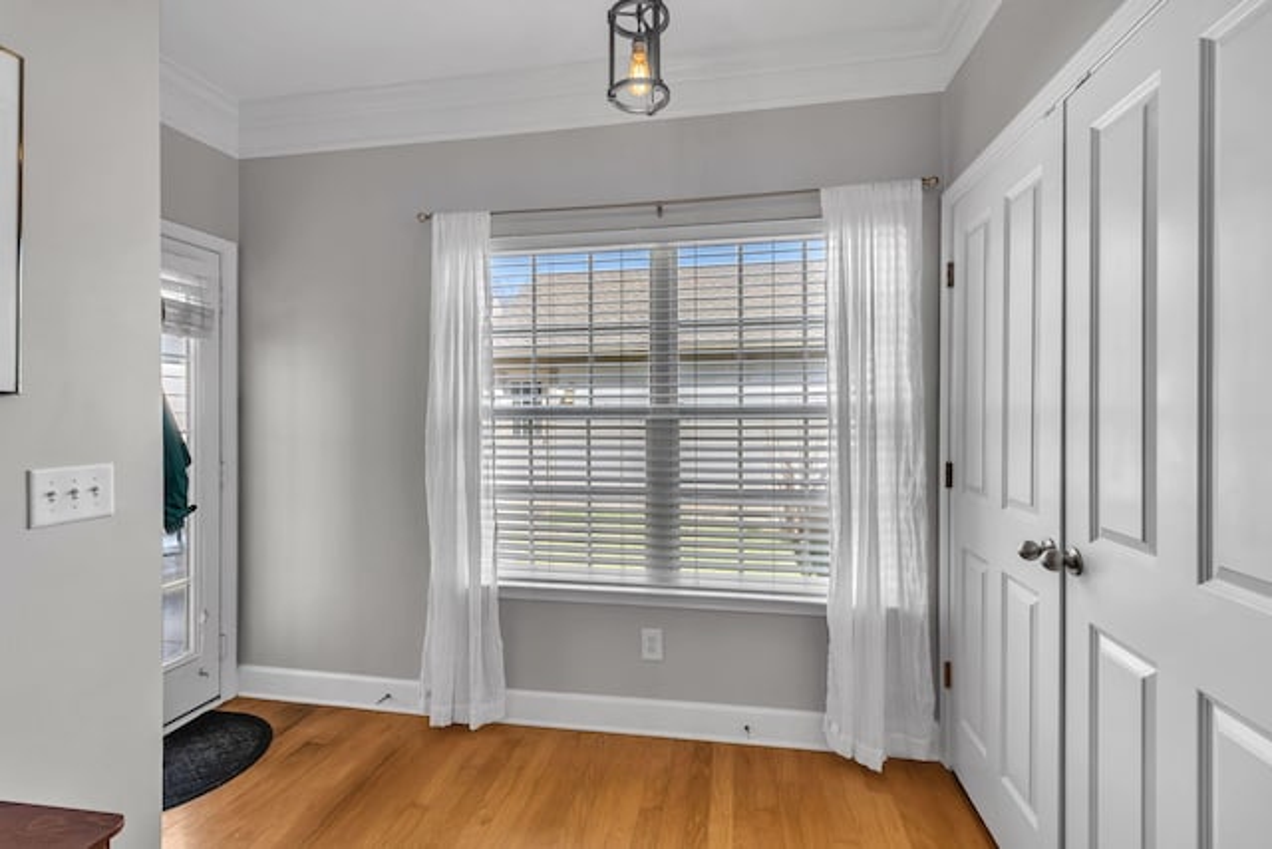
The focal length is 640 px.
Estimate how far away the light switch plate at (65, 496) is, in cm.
134.1
